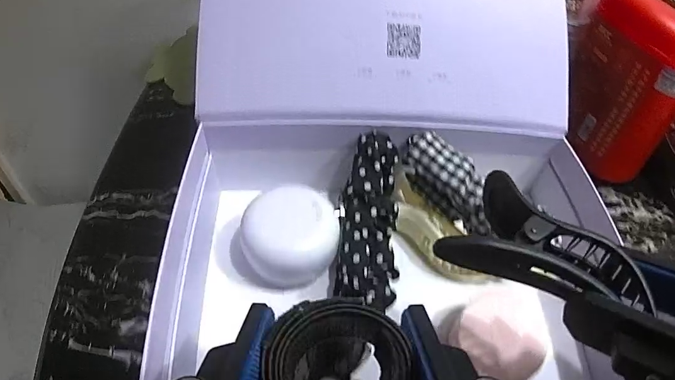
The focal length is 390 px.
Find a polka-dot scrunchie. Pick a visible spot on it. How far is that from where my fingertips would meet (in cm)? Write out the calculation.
Where the fingertips would meet: pixel (337, 310), depth ≈ 13.1 cm
Polka-dot scrunchie: pixel (363, 273), depth ≈ 18.4 cm
Forward = object depth − fingertip depth = 18.4 − 13.1 = 5.3 cm
Right of the fingertips ≈ 1.2 cm
Down from the fingertips ≈ -0.4 cm
Straight-line distance = √(forward² + right² + down²) = √(5.3² + 1.2² + (-0.4)²) = 5.4 cm
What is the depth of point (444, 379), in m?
0.081
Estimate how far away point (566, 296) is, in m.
0.103
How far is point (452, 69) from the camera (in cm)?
19.8
